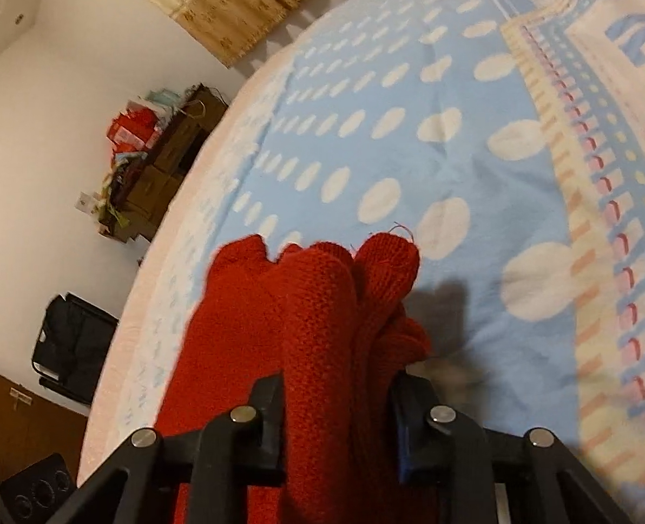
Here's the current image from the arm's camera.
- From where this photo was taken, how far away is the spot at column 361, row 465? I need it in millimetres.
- about 74 mm
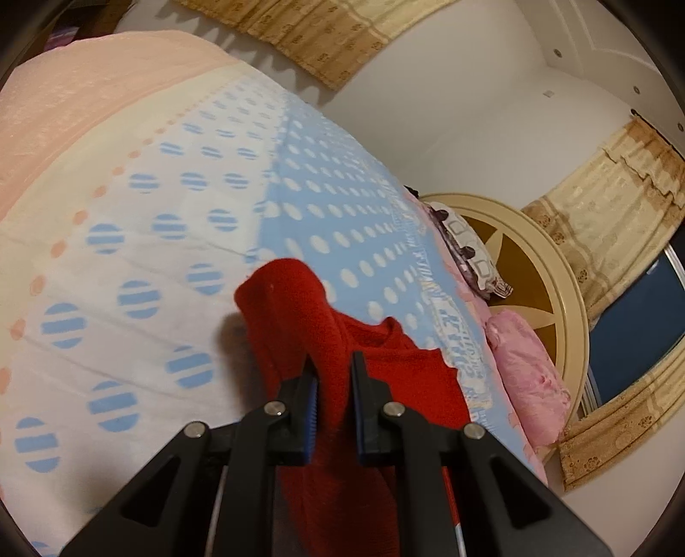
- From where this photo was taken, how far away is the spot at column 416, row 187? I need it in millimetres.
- about 1905 mm
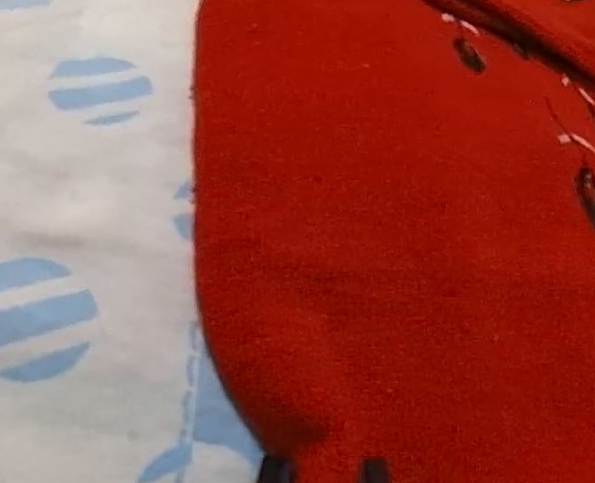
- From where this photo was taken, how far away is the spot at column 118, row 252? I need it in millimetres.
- about 111 mm
